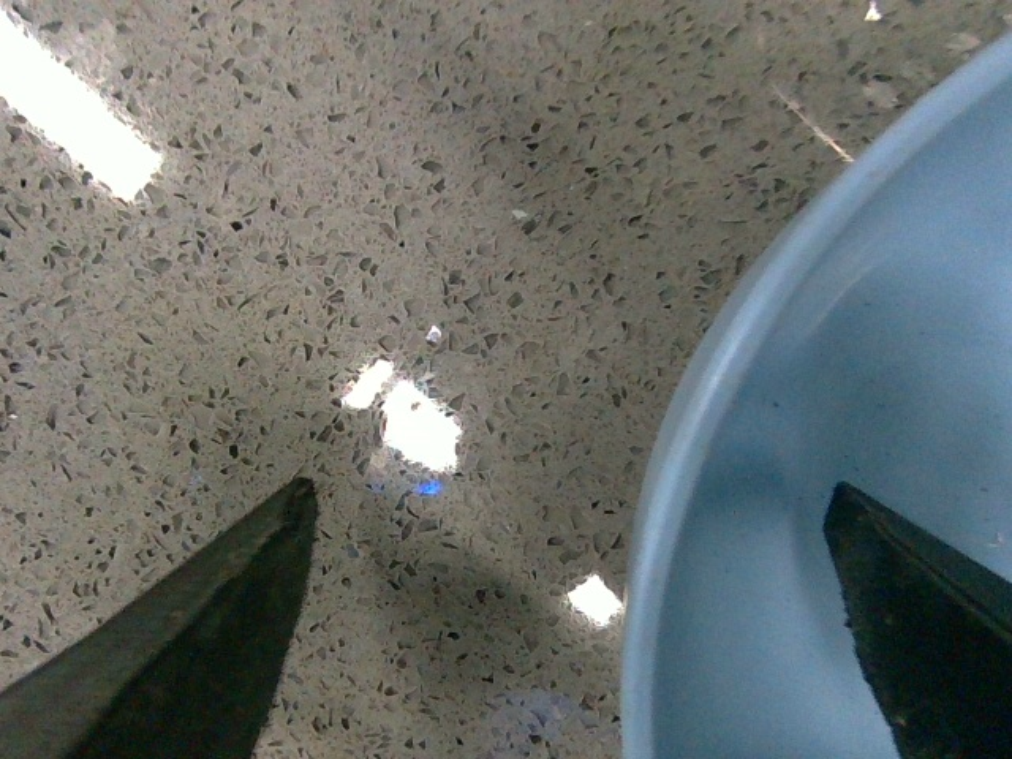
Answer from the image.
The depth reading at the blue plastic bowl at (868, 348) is 103 millimetres.
